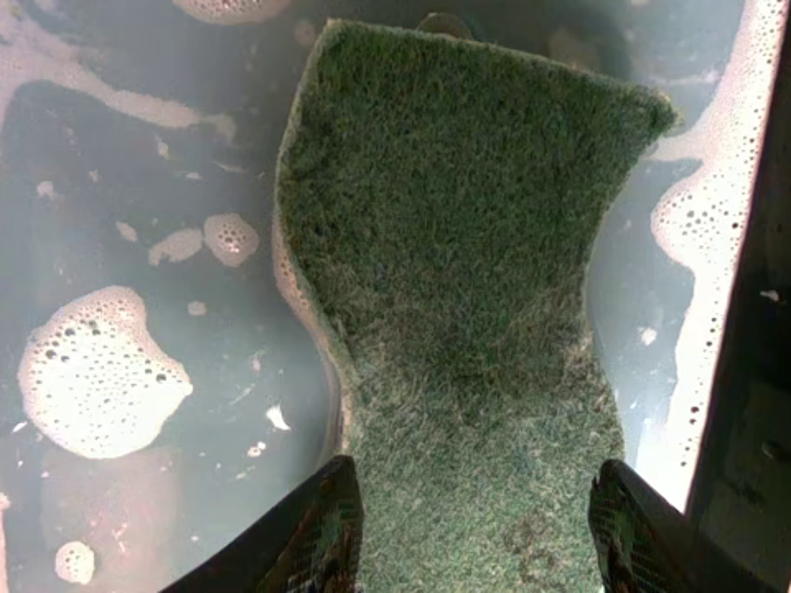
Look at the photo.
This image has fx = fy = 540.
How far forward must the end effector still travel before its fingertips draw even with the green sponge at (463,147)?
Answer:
30 millimeters
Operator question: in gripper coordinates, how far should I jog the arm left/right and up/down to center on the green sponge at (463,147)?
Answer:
left by 2 millimeters and up by 54 millimeters
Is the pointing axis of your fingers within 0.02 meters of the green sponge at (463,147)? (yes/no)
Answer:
no
